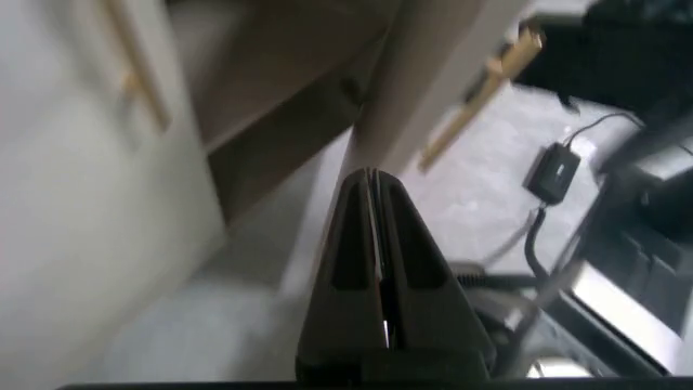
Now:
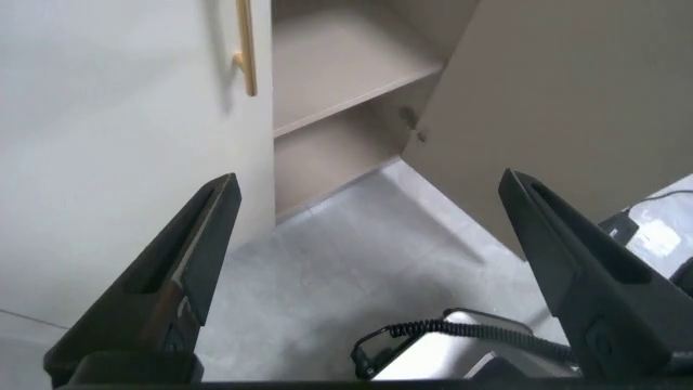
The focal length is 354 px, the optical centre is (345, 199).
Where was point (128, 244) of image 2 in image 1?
[44, 325]
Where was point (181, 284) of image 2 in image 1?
on the gripper
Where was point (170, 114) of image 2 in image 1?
[48, 175]
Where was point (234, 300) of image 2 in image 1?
[198, 329]
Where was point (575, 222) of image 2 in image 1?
on the gripper
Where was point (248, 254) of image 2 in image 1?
[202, 273]
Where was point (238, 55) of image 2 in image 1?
[130, 77]
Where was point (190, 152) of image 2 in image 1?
[96, 207]
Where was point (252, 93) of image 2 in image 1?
[164, 122]
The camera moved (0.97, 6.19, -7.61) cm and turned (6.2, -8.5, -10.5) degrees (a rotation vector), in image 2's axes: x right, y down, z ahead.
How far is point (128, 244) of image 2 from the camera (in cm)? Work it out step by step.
In image 1: (44, 325)
Lens distortion: small
Without the rotation = (44, 325) rotated by (-6.2, 8.5, 10.5) degrees = (97, 304)
Disparity in y = 304 − 244 = 60 px
Pixels from centre = 304 − 199 = 105 px
Depth = (focal length × move down − pixels from centre × move ahead) ÷ disparity = (354 × 6.19 − 105 × (-7.61)) ÷ 60 = (2191.26 − (-799.05)) ÷ 60 = 2990.31 ÷ 60 = 49.8 cm
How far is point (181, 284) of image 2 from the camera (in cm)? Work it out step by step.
In image 1: it moves with the camera, so can't triangulate
Depth by eye ≈ 8.6 cm
